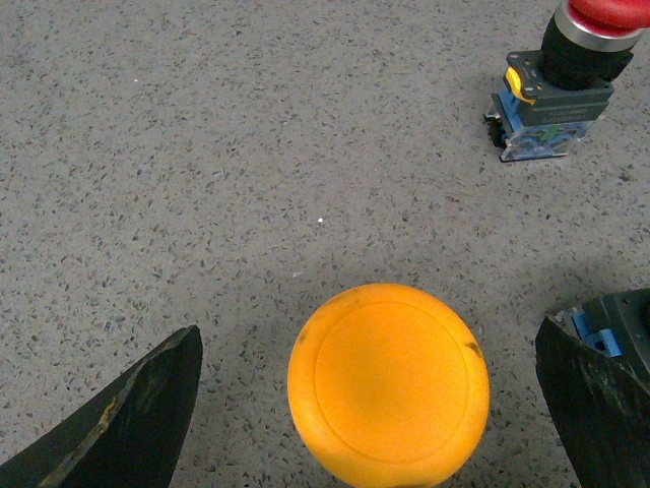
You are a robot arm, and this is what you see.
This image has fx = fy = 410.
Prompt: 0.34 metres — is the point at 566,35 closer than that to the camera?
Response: yep

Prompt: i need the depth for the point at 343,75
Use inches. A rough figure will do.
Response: 9

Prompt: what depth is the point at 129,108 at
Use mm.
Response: 204

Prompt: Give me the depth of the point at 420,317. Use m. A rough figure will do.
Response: 0.08

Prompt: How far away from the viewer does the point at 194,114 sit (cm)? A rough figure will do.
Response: 20

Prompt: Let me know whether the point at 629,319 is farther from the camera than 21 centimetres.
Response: nope

